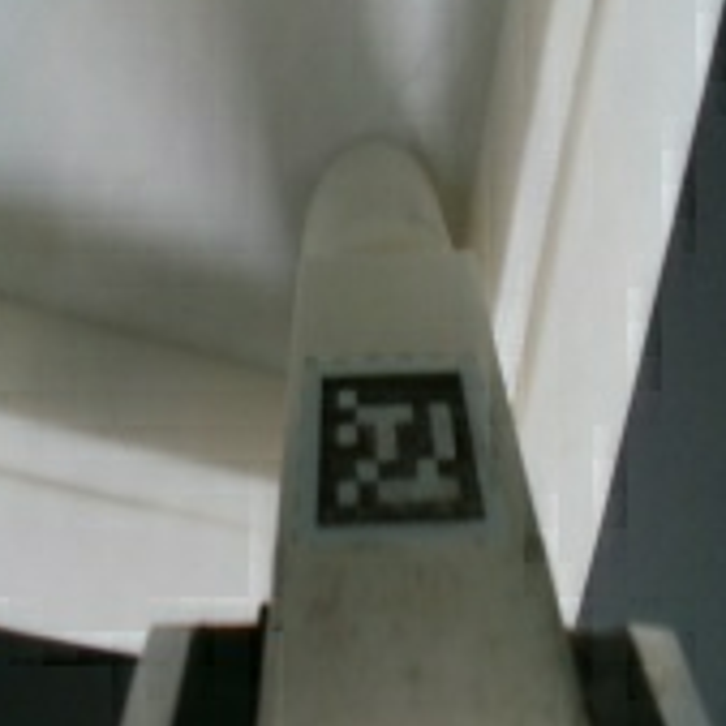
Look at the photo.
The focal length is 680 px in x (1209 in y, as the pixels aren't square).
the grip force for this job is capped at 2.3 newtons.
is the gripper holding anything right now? i can't see it holding anything, and it's not clear if the fingertip is touching the white surface.
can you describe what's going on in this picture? a pale gripper finger with a black and white square marker on it points into the corner of something white with raised edges. there's a dark grey surface off to the right, and the image is a bit blurry.
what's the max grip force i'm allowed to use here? the grip force is capped at 2.3 newtons.
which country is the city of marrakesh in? morocco
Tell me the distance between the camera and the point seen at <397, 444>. Approx. 8.0 cm
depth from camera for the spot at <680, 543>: Approx. 18.2 cm
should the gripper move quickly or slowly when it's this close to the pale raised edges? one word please slowly
